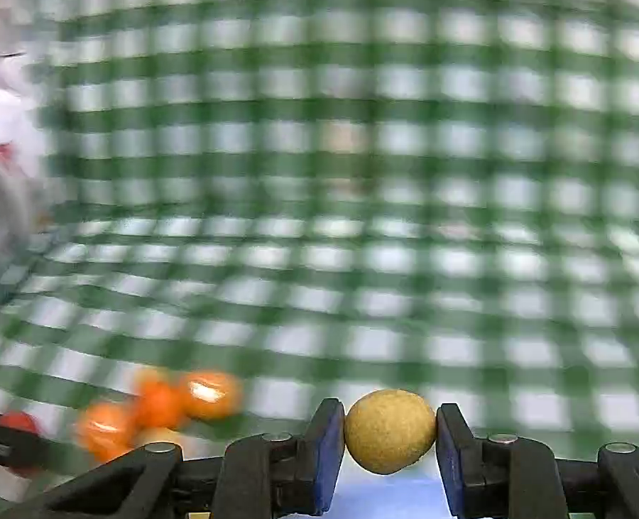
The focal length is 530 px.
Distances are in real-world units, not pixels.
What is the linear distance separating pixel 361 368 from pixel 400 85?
0.962ft

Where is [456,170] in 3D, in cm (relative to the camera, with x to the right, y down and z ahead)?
(14.0, -9.4, 53.3)

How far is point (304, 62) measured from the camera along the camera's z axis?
520mm

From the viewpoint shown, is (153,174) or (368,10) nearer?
(368,10)

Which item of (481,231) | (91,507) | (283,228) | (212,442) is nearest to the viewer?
(91,507)

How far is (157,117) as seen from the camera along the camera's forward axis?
1.878 feet

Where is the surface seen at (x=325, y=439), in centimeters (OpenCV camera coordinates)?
(0.1, 3.7, 10.7)

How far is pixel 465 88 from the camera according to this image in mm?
502

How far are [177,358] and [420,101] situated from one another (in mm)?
338

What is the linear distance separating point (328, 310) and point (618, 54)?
1.272 ft

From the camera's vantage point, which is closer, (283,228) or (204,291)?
(204,291)

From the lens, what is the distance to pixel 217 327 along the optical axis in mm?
433

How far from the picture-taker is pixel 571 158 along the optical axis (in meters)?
0.498

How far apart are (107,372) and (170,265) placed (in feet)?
0.495

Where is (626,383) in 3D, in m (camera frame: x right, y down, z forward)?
(0.221, 0.089, 0.331)

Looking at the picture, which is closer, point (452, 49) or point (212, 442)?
point (212, 442)

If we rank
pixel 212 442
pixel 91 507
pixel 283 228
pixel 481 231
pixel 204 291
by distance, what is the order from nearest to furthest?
pixel 91 507 < pixel 212 442 < pixel 204 291 < pixel 481 231 < pixel 283 228

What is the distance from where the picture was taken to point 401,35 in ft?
1.618

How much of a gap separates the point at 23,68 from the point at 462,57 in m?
0.520

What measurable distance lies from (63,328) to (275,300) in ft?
0.650

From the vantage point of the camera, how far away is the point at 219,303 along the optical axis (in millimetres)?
461

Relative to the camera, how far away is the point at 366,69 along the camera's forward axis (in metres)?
0.514

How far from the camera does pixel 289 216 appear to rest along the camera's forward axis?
22.86 inches
